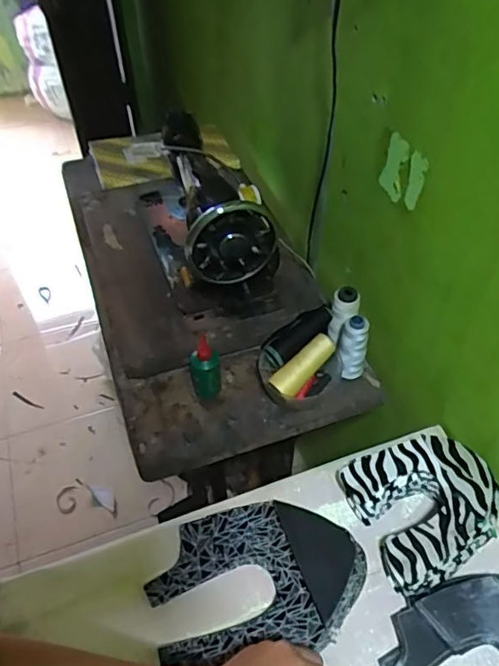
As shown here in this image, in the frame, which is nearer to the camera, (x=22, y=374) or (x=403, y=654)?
(x=403, y=654)

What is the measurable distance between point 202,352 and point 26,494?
3.247 ft

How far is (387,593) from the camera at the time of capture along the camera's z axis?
2.027 feet

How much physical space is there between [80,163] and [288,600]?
3.328 ft

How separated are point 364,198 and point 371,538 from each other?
0.53 metres

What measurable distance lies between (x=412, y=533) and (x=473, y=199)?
0.39 metres

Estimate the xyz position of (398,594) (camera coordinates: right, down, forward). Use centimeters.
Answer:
(17.7, 31.0, 61.5)

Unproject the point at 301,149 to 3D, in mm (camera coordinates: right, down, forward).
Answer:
(118, -412, 1218)

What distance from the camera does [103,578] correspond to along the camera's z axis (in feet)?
2.04

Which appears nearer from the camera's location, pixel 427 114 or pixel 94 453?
pixel 427 114

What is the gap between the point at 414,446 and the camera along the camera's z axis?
0.67 m

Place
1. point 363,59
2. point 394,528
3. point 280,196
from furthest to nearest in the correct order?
point 280,196
point 363,59
point 394,528

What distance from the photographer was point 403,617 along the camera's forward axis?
57.6 centimetres

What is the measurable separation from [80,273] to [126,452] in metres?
0.86

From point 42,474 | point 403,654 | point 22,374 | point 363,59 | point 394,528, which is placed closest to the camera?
point 403,654

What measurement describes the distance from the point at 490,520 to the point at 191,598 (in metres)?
0.36

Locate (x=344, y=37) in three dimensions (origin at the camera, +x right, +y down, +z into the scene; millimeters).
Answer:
(128, -394, 729)

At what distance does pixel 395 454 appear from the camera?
0.67m

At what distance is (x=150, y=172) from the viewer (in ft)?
3.90

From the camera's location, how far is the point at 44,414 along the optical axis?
5.449ft

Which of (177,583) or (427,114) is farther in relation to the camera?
(427,114)

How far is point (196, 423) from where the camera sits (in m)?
0.78

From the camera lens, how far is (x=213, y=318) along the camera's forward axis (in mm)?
906
